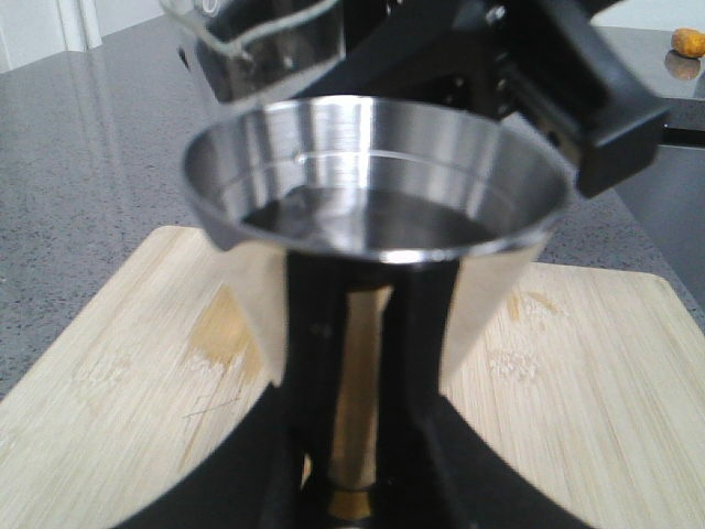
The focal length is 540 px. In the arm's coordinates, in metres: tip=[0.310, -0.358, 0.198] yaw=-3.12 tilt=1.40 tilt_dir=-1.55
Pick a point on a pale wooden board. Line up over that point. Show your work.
Pale wooden board: at (581, 379)
Spot straight below the gripper: (351, 396)
Offset right in the image ≈ 0.093 m
Offset up in the image ≈ 0.076 m
Image right, in the arm's axes = (cos(yaw), sin(yaw)) = (cos(-3.12), sin(-3.12)) = (-1.000, -0.022)
Image up, in the arm's axes = (-sin(yaw), cos(yaw)) = (0.022, -1.000)
Move = offset right × image right + offset up × image up = 0.093 × (-1.000, -0.022) + 0.076 × (0.022, -1.000) = (-0.091, -0.078) m
Goal = tip + move = (0.310, -0.358) + (-0.091, -0.078) = (0.219, -0.436) m
Length of the move = √((-0.091)² + (-0.078)²) = 0.120 m
Lined up before the move (within 0.02 m)? 0.120 ≥ 0.02, so no
